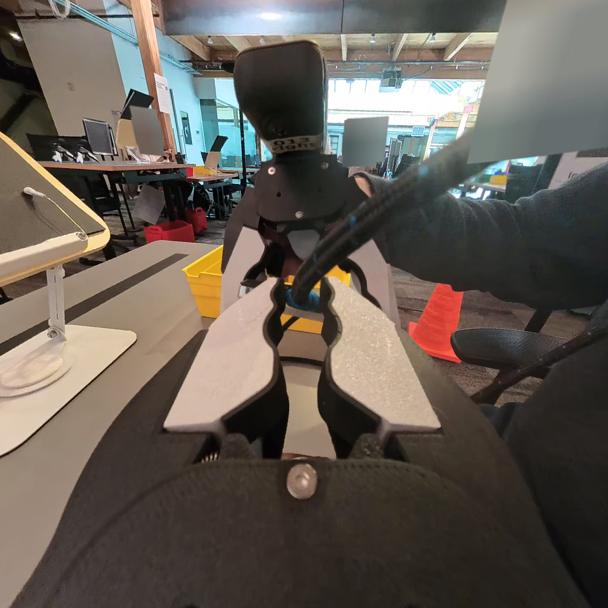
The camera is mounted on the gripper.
**What depth would a depth sensor at the camera report for the spot at (x=532, y=311)?
[A] 200.6 centimetres
[B] 432.1 centimetres
[C] 93.2 centimetres
[D] 930.6 centimetres**
A

**Can you tell how far the spot at (x=379, y=24) is from the camera?
[A] 584.6 centimetres
[B] 316.2 centimetres**
B

**Calculate the distance from the spot at (x=258, y=283) to the spot at (x=158, y=317).
[A] 10.9 centimetres
[B] 40.5 centimetres
[C] 21.0 centimetres
[D] 77.8 centimetres**
B

**For this image, determine the depth of the spot at (x=297, y=329).
[A] 22.6 centimetres
[B] 47.5 centimetres
[C] 10.7 centimetres**
B

**distance camera the spot at (x=182, y=276)
[A] 271.9 centimetres
[B] 135.0 centimetres
[C] 67.0 centimetres**
C

**Is the spot at (x=258, y=283) nearer the camera than the spot at (x=158, y=317), or is it the reverse?
[A] the spot at (x=258, y=283)
[B] the spot at (x=158, y=317)**
A

**Range to the spot at (x=408, y=309)?
[A] 198.8 centimetres
[B] 281.7 centimetres**
A

**Measure how far the spot at (x=408, y=309) and the spot at (x=297, y=329) are from each other.
[A] 21.9 centimetres
[B] 86.7 centimetres
[C] 172.5 centimetres
[D] 43.6 centimetres**
C

